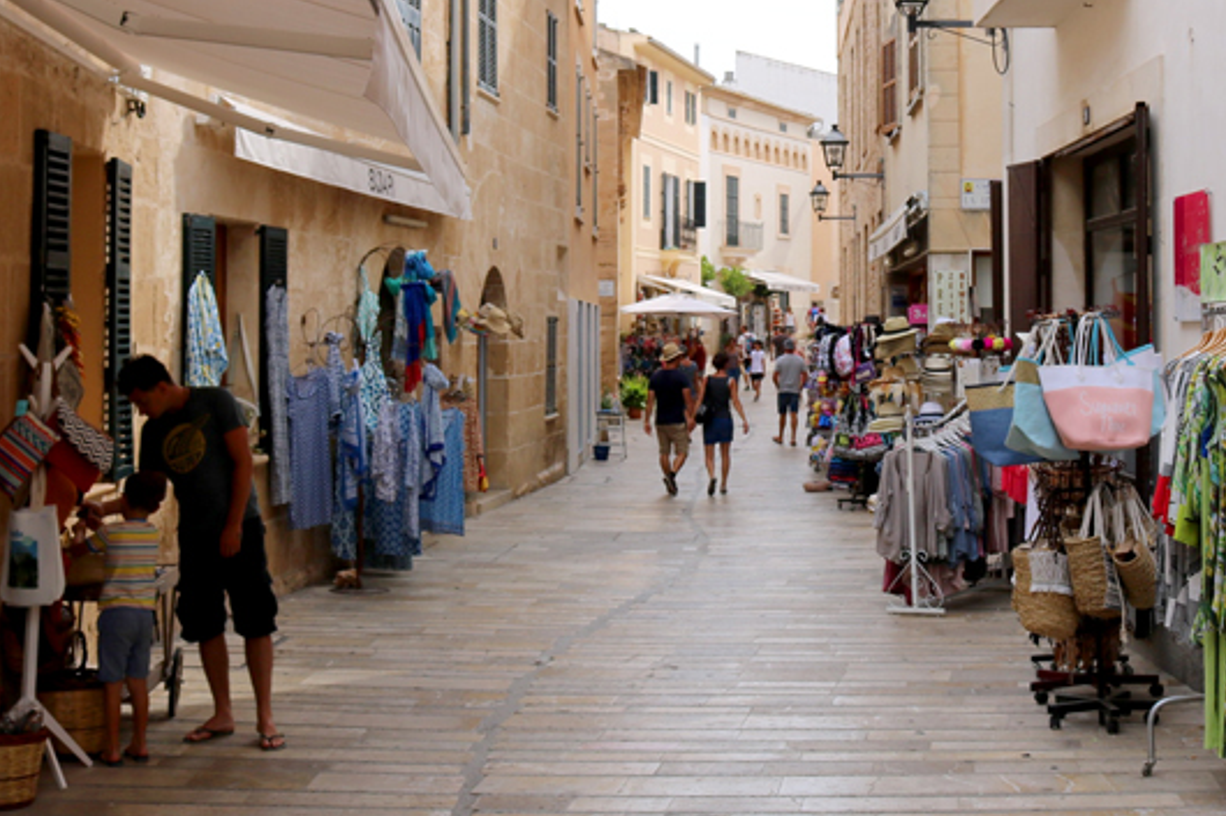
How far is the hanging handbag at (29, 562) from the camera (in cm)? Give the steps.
Edges: (33, 506), (33, 607)
Real size ≈ 37.1 cm
Size in pixels = 607 - 506 = 101 px
Focal length ≈ 1660 px
Distance = focal length × real size / size in pixels = 1660 × 37.1 / 101 = 609.8 cm
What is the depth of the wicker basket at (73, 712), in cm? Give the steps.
Edges: (93, 671), (93, 757)
Real size ≈ 32.5 cm
Size in pixels = 757 - 671 = 86 px
Distance = focal length × real size / size in pixels = 1660 × 32.5 / 86 = 627.3 cm
